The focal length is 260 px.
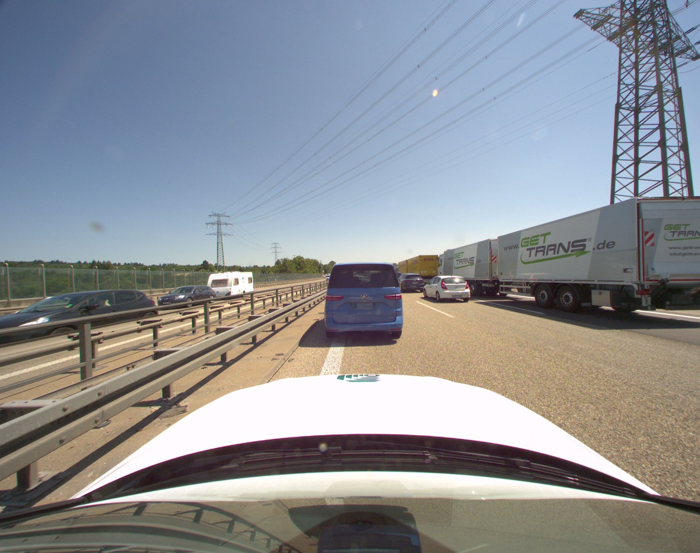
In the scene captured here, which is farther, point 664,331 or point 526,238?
point 526,238

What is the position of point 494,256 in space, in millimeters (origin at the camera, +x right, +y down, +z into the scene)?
(8396, -1076, 15801)

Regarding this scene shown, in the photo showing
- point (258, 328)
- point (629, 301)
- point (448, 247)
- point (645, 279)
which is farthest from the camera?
point (448, 247)

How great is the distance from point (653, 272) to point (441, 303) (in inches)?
301

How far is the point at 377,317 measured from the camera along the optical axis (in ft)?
19.4

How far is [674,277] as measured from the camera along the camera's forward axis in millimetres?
7539

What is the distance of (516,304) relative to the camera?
503 inches

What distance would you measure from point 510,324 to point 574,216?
17.3 feet

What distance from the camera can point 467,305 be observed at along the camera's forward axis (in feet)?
42.4

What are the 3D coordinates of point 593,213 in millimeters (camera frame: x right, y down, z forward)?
(8107, -2072, 8891)

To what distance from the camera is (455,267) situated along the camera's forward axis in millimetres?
21397

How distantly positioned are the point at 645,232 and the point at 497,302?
23.1 ft

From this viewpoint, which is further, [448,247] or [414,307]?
[448,247]

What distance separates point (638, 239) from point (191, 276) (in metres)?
43.9

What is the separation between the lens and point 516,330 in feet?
23.0

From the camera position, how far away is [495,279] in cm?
1666

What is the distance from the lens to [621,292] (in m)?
8.55

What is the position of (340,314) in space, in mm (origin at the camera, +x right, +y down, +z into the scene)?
(-319, 876, 5945)

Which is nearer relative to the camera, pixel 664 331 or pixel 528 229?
pixel 664 331

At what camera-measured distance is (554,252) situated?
35.0 ft

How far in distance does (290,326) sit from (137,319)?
517 cm

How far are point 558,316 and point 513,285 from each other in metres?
5.73

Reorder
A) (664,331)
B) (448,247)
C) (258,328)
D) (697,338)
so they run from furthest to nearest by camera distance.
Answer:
1. (448,247)
2. (664,331)
3. (697,338)
4. (258,328)
